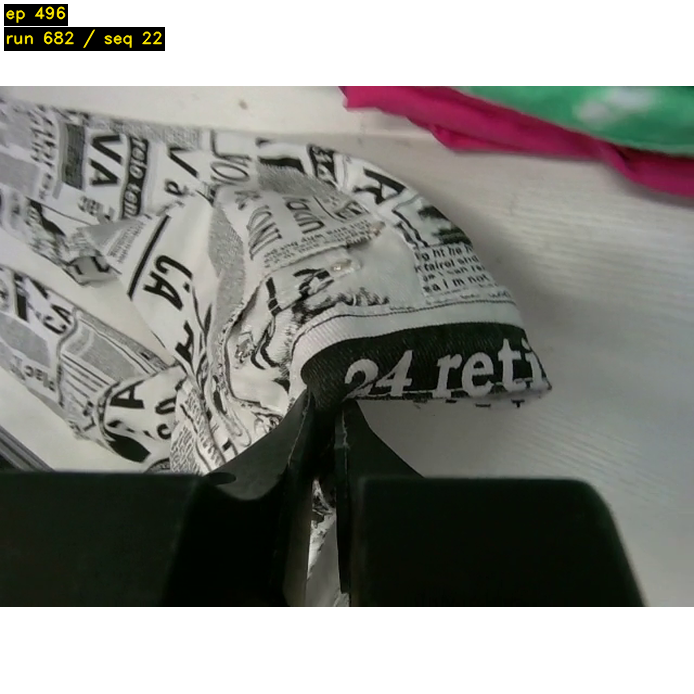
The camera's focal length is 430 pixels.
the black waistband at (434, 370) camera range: 14.0 cm
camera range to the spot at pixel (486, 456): 27.5 cm
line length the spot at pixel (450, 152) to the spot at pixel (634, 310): 14.0 cm
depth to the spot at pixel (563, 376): 24.5 cm
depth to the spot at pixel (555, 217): 23.6 cm
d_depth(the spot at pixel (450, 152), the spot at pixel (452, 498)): 22.7 cm
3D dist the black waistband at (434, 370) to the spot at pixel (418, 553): 11.1 cm
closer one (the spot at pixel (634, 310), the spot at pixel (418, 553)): the spot at pixel (418, 553)
